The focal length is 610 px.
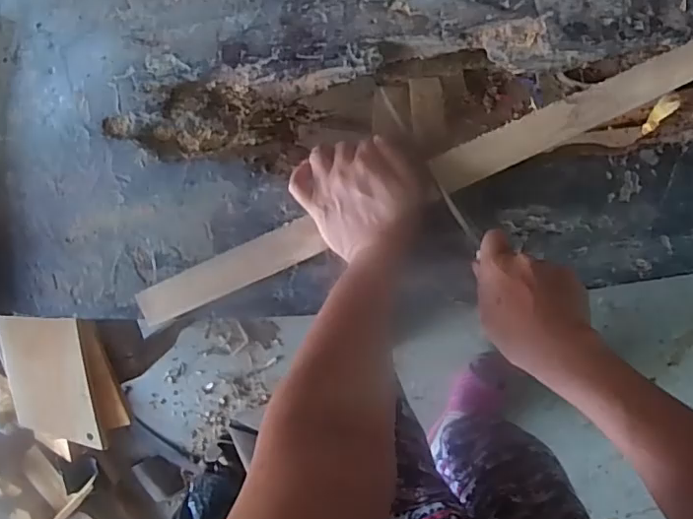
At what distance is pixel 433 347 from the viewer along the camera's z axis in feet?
4.703

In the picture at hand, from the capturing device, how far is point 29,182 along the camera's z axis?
59.6cm

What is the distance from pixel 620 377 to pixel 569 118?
26.1 cm

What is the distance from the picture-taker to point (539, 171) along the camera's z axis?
1.768 feet

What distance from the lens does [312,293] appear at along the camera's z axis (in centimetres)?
57.1

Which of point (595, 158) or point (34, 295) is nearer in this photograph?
point (595, 158)

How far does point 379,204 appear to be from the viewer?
0.509 meters

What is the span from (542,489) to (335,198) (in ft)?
1.614

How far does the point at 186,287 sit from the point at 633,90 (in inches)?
18.30

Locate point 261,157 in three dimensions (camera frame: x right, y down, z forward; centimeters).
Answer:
(-8.2, -9.3, 56.8)

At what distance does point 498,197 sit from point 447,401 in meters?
0.823

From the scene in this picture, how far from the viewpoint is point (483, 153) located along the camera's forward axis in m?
0.528

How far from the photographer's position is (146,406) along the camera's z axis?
1328 mm

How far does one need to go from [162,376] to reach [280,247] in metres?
0.875

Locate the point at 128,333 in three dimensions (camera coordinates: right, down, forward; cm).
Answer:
(-38.6, 13.9, 101.9)

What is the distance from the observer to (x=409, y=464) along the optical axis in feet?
2.364

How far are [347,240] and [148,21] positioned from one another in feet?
0.981

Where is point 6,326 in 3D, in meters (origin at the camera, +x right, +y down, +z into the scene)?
(-0.601, 0.140, 0.944)

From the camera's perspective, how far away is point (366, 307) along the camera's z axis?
16.17 inches
